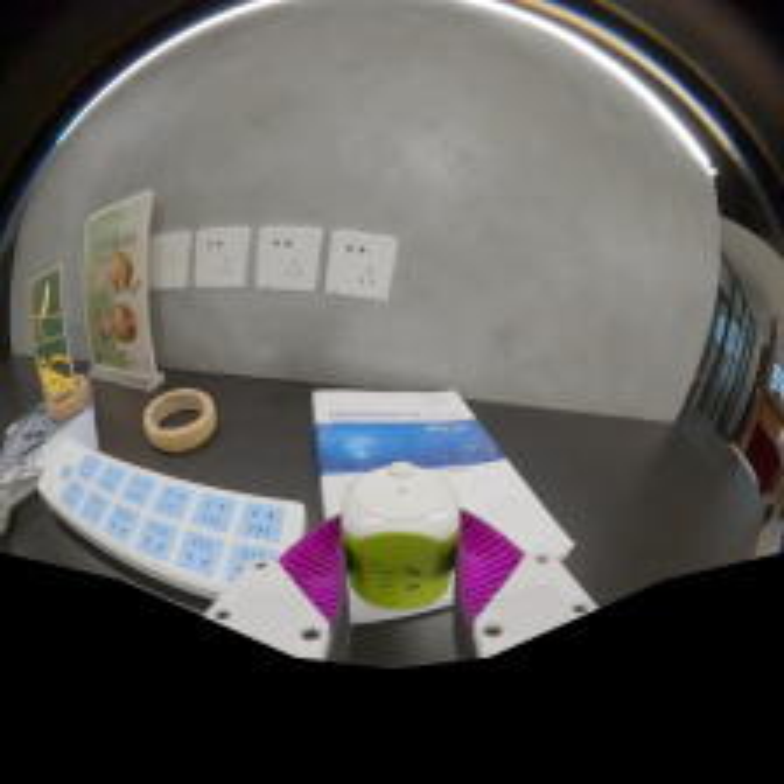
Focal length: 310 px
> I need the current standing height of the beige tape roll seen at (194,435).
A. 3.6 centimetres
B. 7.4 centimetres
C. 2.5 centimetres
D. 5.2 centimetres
C. 2.5 centimetres
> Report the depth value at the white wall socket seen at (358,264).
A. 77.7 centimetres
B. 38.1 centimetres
B. 38.1 centimetres
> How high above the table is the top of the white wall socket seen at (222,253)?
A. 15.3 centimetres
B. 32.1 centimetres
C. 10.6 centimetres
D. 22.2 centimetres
D. 22.2 centimetres
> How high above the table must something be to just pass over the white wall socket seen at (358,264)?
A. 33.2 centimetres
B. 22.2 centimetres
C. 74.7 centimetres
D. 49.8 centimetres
B. 22.2 centimetres
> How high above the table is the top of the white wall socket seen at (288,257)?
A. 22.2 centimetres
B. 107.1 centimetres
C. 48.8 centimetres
A. 22.2 centimetres
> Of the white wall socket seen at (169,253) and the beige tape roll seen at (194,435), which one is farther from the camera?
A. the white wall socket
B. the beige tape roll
A. the white wall socket
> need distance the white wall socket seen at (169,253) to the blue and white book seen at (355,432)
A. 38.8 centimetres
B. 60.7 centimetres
A. 38.8 centimetres
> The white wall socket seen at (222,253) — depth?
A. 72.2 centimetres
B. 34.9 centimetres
B. 34.9 centimetres
